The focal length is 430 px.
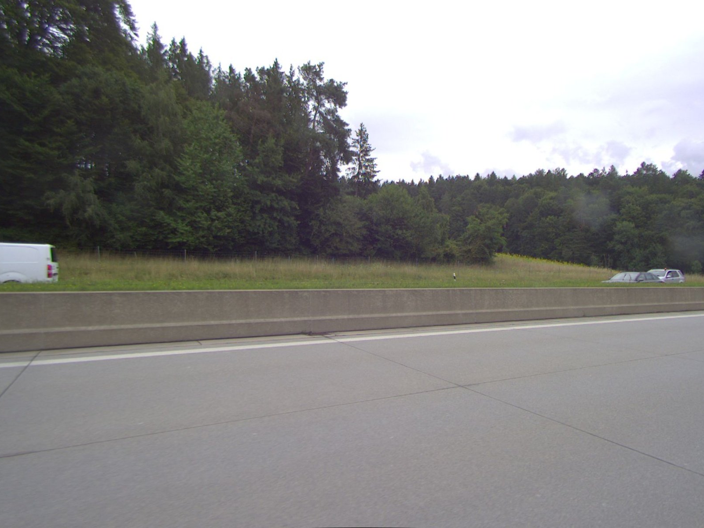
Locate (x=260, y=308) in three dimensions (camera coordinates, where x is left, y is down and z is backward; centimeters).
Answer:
(198, 92, -949)

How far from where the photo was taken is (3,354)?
6.89m

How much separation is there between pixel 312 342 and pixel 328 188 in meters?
42.6

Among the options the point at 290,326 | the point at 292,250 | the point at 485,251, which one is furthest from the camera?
the point at 485,251

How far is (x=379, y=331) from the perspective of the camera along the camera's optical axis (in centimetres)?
971

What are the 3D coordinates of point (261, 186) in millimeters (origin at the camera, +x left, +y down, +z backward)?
(8994, -7425, -43621)

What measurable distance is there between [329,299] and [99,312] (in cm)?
467

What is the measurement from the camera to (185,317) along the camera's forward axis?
29.0 feet

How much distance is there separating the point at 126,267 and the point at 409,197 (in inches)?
1541

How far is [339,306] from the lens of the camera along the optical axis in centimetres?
1037

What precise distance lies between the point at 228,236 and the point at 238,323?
31.7 m

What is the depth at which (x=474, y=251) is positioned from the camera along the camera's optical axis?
184 feet

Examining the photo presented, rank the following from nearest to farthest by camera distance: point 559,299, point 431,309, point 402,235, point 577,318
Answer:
1. point 431,309
2. point 577,318
3. point 559,299
4. point 402,235

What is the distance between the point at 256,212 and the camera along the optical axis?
41187 mm

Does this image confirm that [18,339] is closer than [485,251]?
Yes

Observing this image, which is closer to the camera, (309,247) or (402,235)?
(309,247)

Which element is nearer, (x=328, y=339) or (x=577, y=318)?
(x=328, y=339)

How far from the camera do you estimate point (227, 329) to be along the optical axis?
914 centimetres

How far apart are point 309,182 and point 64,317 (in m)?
41.5

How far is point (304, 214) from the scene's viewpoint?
46.8 meters

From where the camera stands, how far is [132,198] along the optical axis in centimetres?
3642

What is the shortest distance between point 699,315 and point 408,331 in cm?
1120

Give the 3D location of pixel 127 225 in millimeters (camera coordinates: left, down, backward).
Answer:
(18651, -3118, -36771)
